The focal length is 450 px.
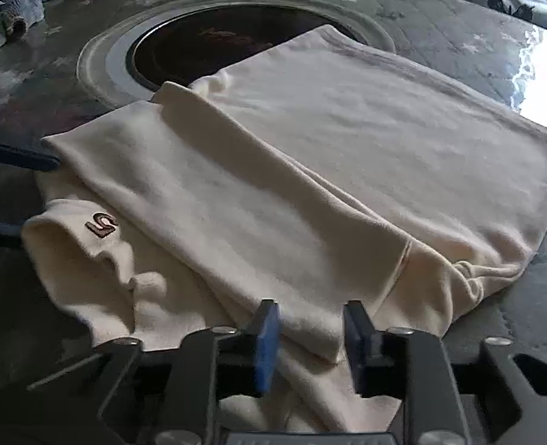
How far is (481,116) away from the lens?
31.1 centimetres

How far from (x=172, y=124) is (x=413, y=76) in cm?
20.7

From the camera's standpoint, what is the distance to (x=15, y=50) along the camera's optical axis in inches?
16.66

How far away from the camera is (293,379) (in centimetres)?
16.4

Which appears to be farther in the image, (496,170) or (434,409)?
(496,170)

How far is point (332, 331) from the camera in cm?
17.2

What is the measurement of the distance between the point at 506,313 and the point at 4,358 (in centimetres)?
24.6

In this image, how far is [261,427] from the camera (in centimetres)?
15.6

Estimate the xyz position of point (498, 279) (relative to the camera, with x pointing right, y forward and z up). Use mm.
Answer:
(109, 198, -29)

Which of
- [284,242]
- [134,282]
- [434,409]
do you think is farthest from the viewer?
[284,242]

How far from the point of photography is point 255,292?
194 mm

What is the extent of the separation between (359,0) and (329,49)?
0.18 meters

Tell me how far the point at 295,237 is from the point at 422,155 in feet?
0.37

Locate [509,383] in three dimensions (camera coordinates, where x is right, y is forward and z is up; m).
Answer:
(0.039, 0.065, -0.028)

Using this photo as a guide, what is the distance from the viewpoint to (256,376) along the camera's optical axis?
0.316 ft

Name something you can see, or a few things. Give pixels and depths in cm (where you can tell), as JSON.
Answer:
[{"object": "black round hob", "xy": [219, 43], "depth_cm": 41.4}, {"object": "cream garment", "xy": [321, 170]}]

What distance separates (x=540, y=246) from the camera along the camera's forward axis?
0.742 feet

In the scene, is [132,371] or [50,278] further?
[50,278]
